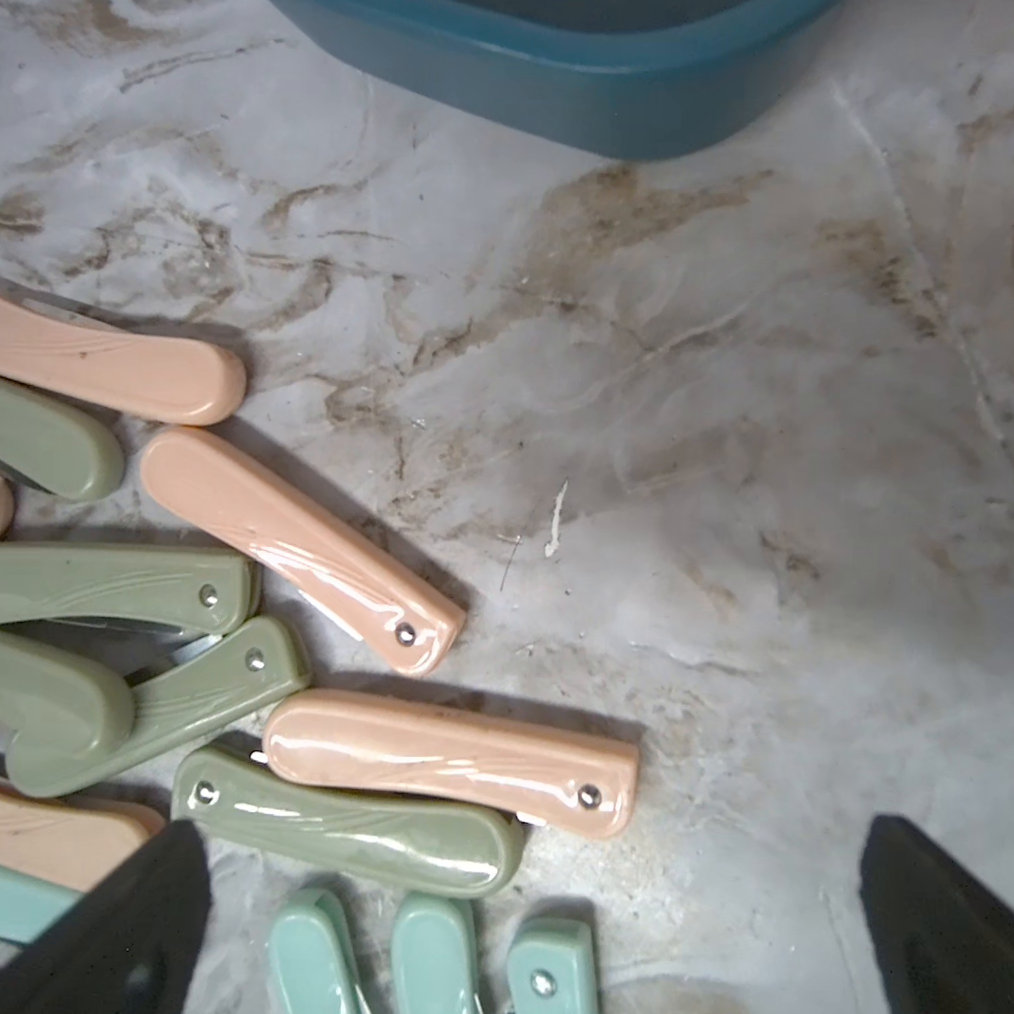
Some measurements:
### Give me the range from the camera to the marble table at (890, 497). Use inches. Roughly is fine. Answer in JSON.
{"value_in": 6}

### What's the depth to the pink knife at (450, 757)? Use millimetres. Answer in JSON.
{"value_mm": 168}

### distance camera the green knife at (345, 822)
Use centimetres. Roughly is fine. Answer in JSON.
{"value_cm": 17}

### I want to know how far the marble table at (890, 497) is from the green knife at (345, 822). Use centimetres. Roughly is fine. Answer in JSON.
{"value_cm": 15}

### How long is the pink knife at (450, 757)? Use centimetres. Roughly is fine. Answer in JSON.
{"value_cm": 10}

